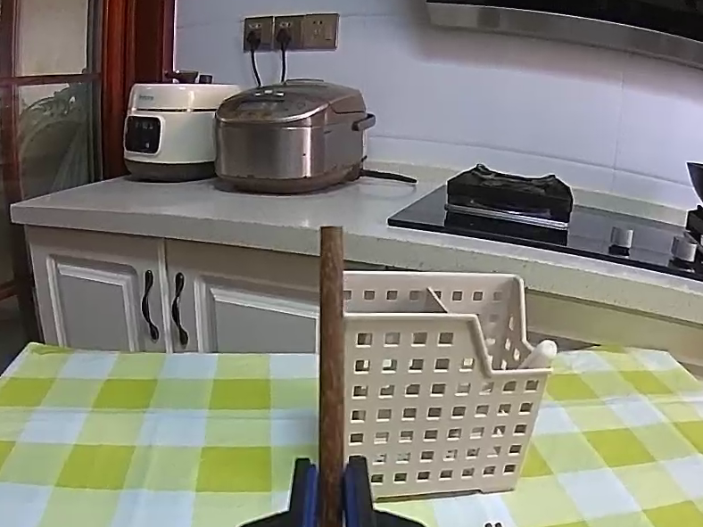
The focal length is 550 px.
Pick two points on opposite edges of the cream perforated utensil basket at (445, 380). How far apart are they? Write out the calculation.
Actual span ≈ 16.1 cm
Opposite edges: (449, 274), (451, 493)
Apparent span = sqrt((451 - 449)^2 + (493 - 274)^2) = 219 px
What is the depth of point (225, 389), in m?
0.521
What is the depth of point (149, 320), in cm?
95.5
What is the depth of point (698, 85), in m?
0.916
